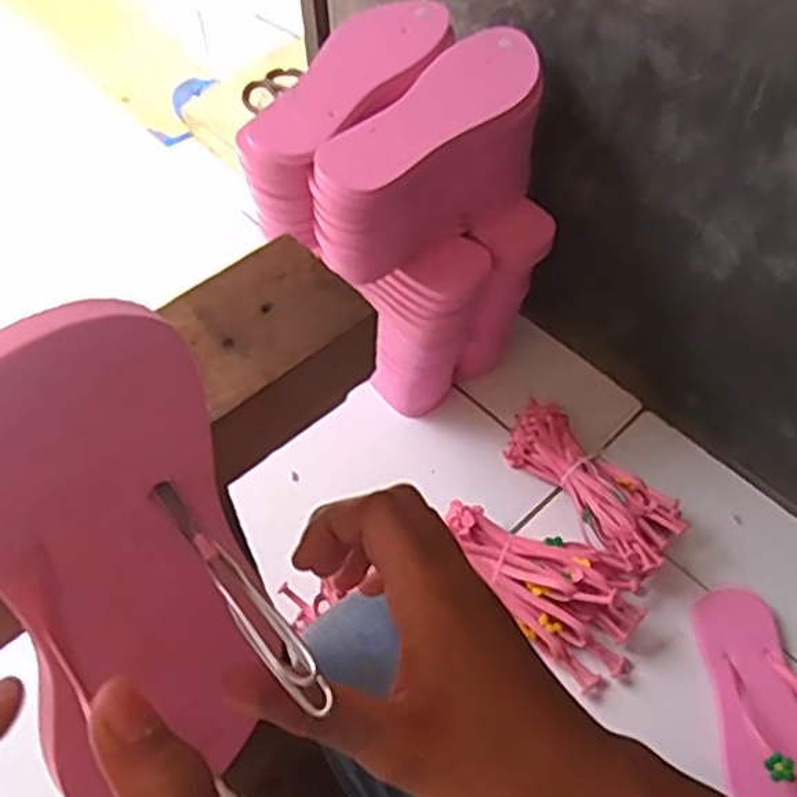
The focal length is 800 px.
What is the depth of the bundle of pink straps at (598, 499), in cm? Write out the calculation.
Edges: (513, 423), (666, 547)
Physical span ≈ 20.6 cm
Apparent span = √((666 − 513)² + (547 − 423)²) = 197 px
Depth = focal length × physical span / apparent span = 800 × 20.6 / 197 = 83.7 cm
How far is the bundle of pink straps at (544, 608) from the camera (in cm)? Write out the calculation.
Edges: (456, 500), (599, 691)
Physical span ≈ 24.1 cm
Apparent span = √((599 − 456)² + (691 − 500)²) = 239 px
Depth = focal length × physical span / apparent span = 800 × 24.1 / 239 = 80.7 cm
